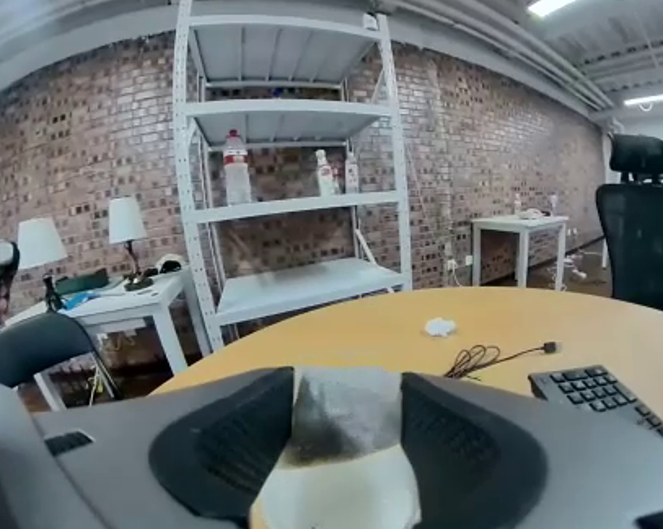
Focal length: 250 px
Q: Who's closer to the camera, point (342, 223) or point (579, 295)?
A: Point (579, 295) is closest.
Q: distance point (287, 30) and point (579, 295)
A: Around 1.38 metres.
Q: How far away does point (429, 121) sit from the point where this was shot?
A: Roughly 1.65 metres from the viewpoint.
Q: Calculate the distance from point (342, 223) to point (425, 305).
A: It comes to 1.20 metres.
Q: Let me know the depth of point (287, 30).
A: Approximately 0.81 metres.
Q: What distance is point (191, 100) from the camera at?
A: It's 1.24 metres away.
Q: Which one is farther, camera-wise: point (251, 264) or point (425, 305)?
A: Point (251, 264), it's more distant.
